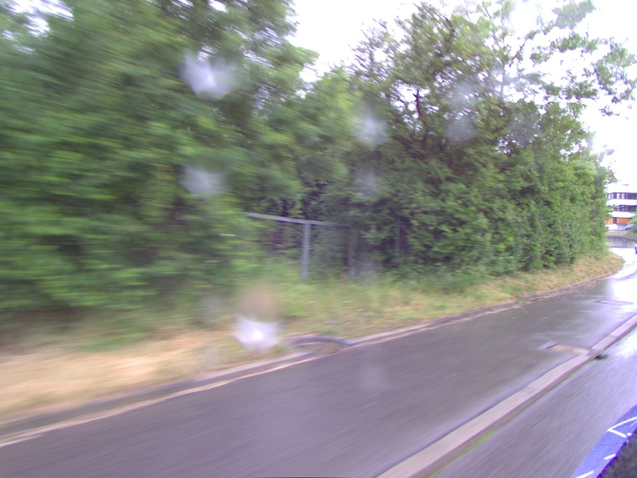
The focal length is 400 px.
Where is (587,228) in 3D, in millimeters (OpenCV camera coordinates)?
(11738, -433, 17776)

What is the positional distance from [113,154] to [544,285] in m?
11.4

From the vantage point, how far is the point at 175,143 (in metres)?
5.16

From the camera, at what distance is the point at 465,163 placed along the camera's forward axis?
11014 mm

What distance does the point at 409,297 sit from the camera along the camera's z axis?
8854 mm

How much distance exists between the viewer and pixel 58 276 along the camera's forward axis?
454 centimetres

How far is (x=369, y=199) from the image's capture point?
35.4ft

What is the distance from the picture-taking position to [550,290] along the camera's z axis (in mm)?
11362

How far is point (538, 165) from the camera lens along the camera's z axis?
1211 centimetres

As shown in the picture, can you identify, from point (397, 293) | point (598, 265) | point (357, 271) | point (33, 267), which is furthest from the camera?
point (598, 265)

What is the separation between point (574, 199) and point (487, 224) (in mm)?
9601

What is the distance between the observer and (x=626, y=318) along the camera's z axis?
7442 millimetres

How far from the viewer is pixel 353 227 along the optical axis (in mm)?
12349

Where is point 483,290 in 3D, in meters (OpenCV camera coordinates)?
(3.93, 1.17, 9.58)

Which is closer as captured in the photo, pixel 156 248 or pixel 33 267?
pixel 33 267

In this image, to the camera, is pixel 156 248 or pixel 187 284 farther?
pixel 156 248

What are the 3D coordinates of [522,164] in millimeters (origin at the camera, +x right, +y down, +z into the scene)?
(5766, -2038, 11409)

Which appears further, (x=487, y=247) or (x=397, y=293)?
(x=487, y=247)

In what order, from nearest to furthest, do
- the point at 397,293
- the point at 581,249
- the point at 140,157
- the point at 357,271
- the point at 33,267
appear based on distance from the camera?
the point at 33,267 → the point at 140,157 → the point at 397,293 → the point at 357,271 → the point at 581,249

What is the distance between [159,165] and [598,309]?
29.2ft

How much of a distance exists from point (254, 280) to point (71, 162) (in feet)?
12.5

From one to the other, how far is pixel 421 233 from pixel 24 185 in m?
9.49

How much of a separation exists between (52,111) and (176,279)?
2544 millimetres
